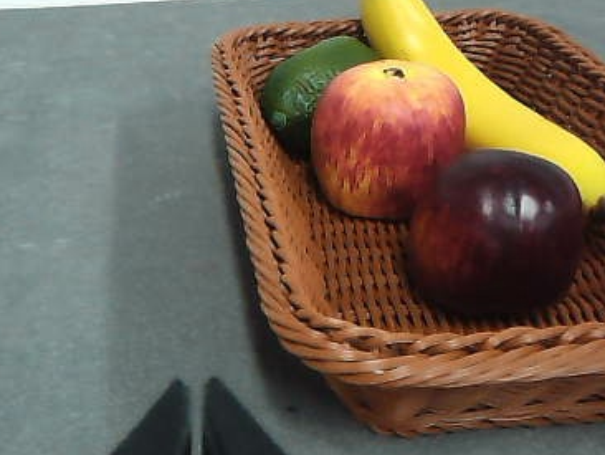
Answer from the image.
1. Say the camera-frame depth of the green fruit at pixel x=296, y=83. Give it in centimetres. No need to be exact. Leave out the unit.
39
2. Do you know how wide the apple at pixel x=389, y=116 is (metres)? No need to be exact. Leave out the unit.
0.07
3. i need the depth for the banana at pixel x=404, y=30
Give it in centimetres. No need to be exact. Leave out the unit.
40
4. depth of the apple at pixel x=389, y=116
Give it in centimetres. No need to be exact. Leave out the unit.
32
